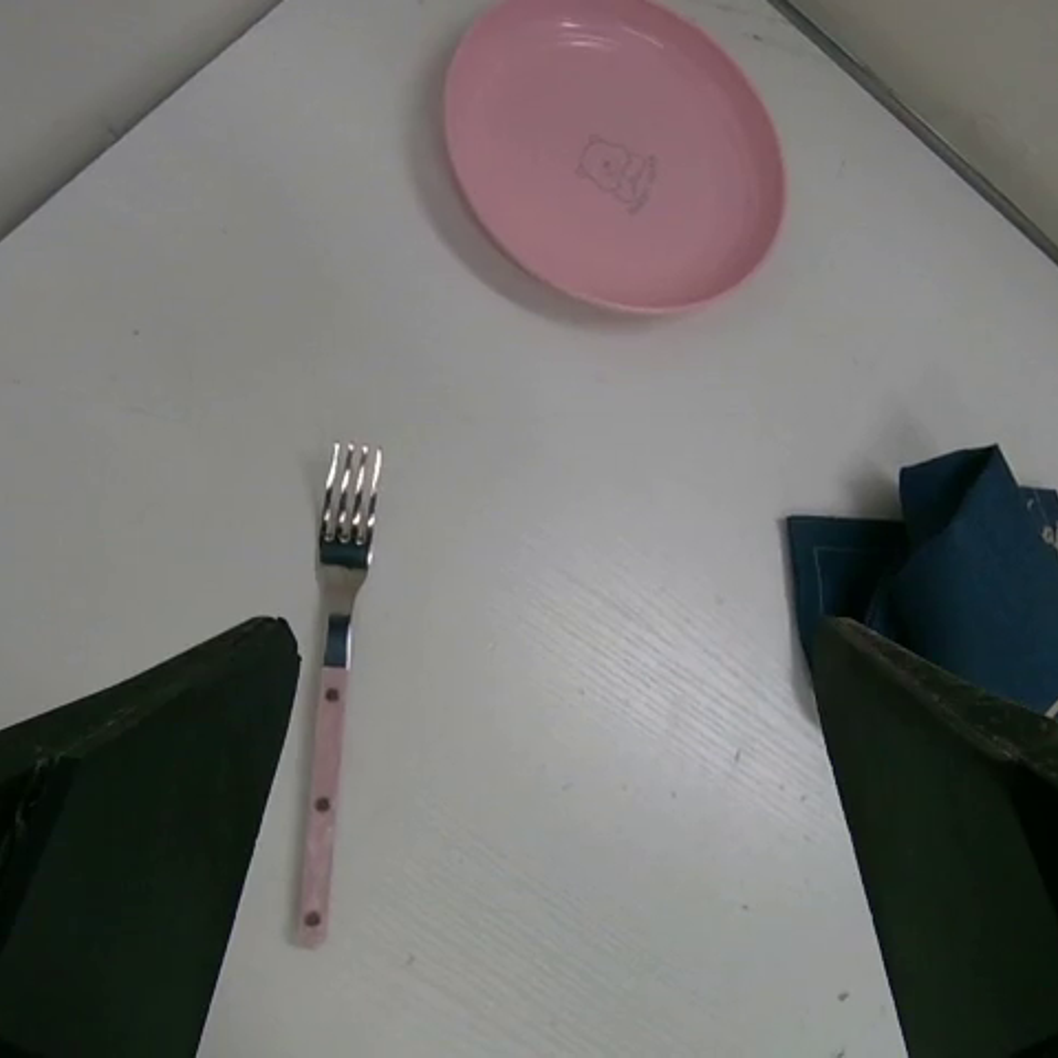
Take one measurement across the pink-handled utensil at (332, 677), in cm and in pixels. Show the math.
Actual size: about 21.9 cm
Edges: (306, 946), (355, 446)
Size in the image = sqrt((355 - 306)^2 + (946 - 446)^2) = 502 px
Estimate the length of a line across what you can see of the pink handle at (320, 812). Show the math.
Actual size: about 11.6 cm
Edges: (310, 946), (333, 667)
Size in the image = sqrt((333 - 310)^2 + (946 - 667)^2) = 280 px
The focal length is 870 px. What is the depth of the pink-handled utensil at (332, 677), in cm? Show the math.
Depth = focal length * actual size / size in the image = 870 * 21.9 / 502 = 38.0 cm
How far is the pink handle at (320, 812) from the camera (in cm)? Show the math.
Depth = focal length * actual size / size in the image = 870 * 11.6 / 280 = 36.0 cm
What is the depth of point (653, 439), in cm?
46.1
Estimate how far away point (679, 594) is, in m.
0.45
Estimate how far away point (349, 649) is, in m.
0.39
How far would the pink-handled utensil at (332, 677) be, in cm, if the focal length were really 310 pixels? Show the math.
Depth = focal length * actual size / size in the image = 310 * 21.9 / 502 = 13.5 cm
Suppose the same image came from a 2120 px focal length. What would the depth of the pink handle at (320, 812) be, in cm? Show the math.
Depth = focal length * actual size / size in the image = 2120 * 11.6 / 280 = 87.8 cm
